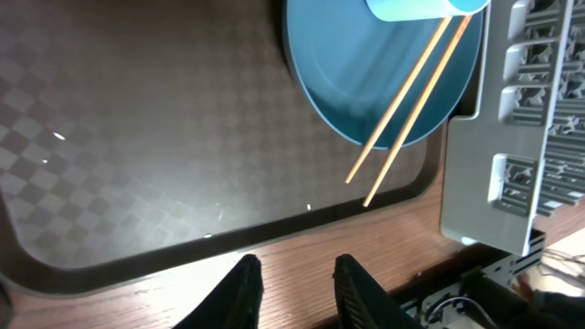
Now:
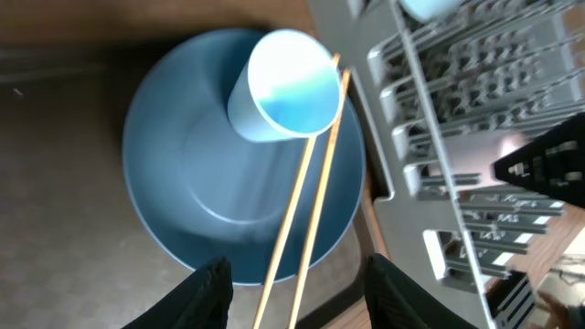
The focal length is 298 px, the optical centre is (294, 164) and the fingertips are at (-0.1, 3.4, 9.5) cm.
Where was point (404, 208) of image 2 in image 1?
[485, 128]
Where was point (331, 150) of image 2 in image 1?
[454, 43]
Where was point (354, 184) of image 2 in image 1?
[455, 90]
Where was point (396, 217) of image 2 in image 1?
[471, 135]
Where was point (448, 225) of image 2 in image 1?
[528, 152]
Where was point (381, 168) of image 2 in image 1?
[476, 86]
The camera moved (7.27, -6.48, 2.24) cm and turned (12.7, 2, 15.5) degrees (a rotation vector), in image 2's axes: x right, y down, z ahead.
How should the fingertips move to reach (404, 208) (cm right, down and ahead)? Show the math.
Match in image 1: (485, 128)
Lens distortion: small
Corrected for the turn = (485, 128) rotated by (-12.7, -2, -15.5) degrees = (460, 147)
Parallax in y = 147 − 208 = -61 px
Pixels from centre = 147 − 164 = -17 px
Depth = (focal length × move down − pixels from centre × move ahead) / parallax = (298 × (-6.48) − (-17) × 2.24) / (-61) = (-1931.04 − (-38.08)) / (-61) = -1892.96 / (-61) = 31.0 cm
Right of the camera = (x − centre x) × depth / focal length = (404 − 294) × 31.0 / 298 = 11.4 cm
Down from the camera = (y − centre y) × depth / focal length = (208 − 164) × 31.0 / 298 = 4.6 cm
Offset = (right, down, depth) − fingertips = (11.4, 4.6, 31.0) − (-0.1, 3.4, 9.5) = (11.5, 1.2, 21.5) cm
Between the fingers? no
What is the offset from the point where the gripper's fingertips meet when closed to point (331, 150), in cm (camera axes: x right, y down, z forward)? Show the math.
Match in image 1: (454, 43)
Lens distortion: small
Corrected for the turn = (454, 43) rotated by (-12.7, -2, -15.5) degrees = (404, 82)
Parallax in x = 404 − 331 = 73 px
Pixels from centre = 404 − 294 = 110 px
Depth = (focal length × move right − pixels from centre × move ahead) / parallax = (298 × 7.27 − 110 × 2.24) / 73 = (2166.46 − 246.4) / 73 = 1920.06 / 73 = 26.3 cm
Right of the camera = (x − centre x) × depth / focal length = (331 − 294) × 26.3 / 298 = 3.3 cm
Down from the camera = (y − centre y) × depth / focal length = (150 − 164) × 26.3 / 298 = -1.2 cm
Offset = (right, down, depth) − fingertips = (3.3, -1.2, 26.3) − (-0.1, 3.4, 9.5) = (3.4, -4.6, 16.8) cm
Between the fingers? no
